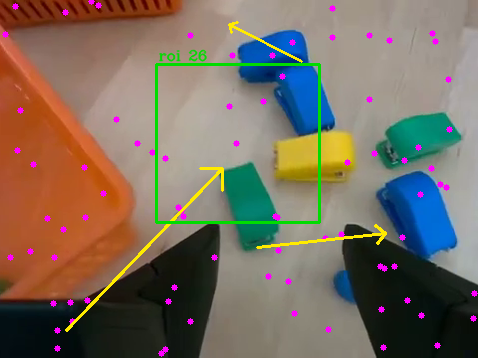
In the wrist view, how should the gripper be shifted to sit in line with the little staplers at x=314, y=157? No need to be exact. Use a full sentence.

Pointing the fingers straight at the little staplers at x=314, y=157 calls for a shift of 2 cm to the right and 1 cm up.

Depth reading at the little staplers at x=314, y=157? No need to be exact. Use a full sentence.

The little staplers at x=314, y=157 has a depth from the camera of 16 cm.

